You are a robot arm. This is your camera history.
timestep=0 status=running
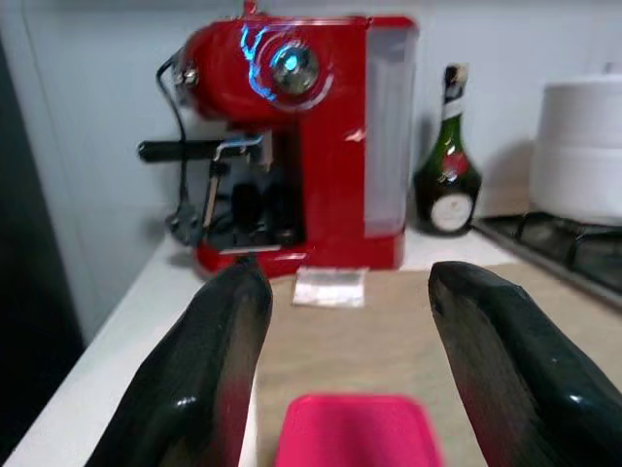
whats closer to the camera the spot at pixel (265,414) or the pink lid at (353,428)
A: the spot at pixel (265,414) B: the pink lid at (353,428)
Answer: B
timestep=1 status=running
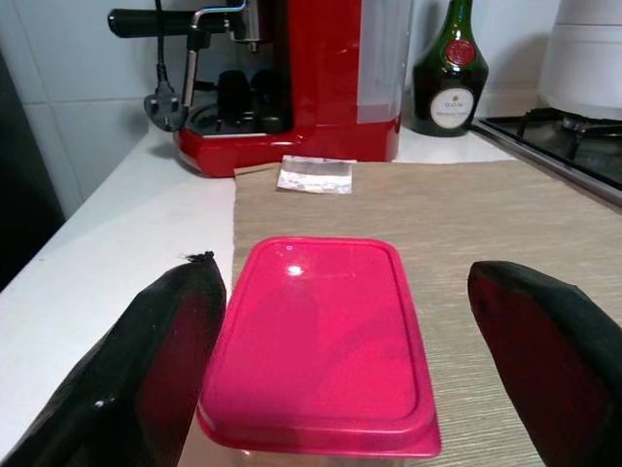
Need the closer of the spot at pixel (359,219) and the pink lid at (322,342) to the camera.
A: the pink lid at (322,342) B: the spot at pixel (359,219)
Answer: A
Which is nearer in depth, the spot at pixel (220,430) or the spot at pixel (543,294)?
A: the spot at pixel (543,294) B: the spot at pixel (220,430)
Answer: A
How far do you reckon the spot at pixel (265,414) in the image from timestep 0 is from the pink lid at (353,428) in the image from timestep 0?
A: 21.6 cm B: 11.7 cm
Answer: B
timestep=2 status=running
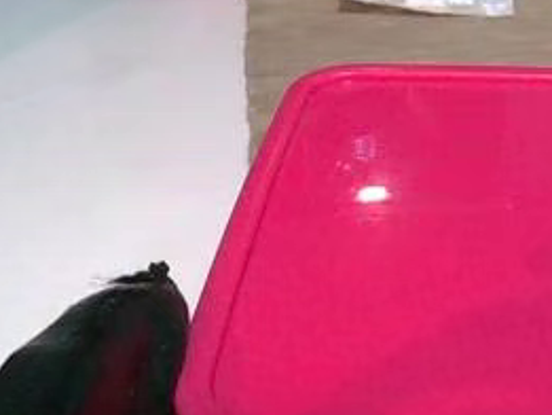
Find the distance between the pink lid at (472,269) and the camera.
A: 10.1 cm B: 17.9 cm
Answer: A
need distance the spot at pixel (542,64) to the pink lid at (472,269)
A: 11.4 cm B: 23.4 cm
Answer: B
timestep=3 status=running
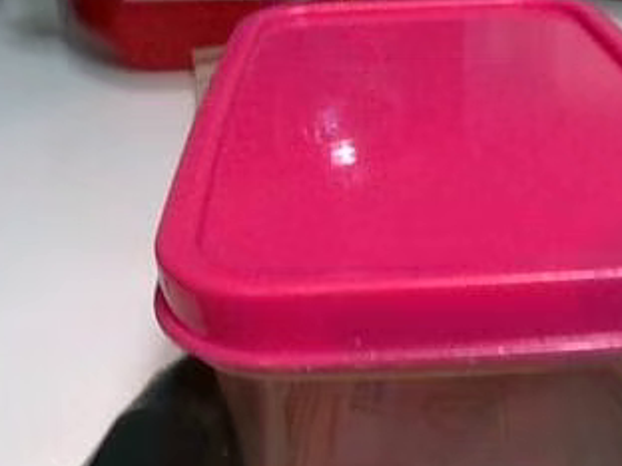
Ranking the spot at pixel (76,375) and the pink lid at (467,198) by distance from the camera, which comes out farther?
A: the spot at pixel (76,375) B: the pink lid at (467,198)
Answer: A
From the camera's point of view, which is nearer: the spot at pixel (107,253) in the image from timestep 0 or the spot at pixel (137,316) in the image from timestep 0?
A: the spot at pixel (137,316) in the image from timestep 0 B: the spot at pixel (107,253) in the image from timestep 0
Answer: A
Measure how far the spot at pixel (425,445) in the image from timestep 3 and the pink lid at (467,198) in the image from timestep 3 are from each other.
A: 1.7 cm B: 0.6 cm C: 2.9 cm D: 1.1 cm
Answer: C
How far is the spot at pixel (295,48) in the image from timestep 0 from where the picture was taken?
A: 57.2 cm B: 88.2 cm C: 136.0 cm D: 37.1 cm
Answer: D
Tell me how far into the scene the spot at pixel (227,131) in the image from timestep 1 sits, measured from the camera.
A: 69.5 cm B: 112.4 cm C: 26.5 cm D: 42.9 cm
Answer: D
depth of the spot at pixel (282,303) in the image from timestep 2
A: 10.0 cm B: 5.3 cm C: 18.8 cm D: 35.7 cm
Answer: A
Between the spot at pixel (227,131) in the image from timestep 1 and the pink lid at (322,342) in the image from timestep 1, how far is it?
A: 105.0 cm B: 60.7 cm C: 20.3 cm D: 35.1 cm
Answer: D
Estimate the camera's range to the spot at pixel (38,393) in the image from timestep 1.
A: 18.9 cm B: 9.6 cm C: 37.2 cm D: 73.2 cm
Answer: A
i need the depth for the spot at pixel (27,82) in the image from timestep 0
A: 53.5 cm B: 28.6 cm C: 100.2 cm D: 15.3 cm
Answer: A
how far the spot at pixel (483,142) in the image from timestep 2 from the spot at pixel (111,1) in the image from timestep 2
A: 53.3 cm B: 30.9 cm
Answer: B
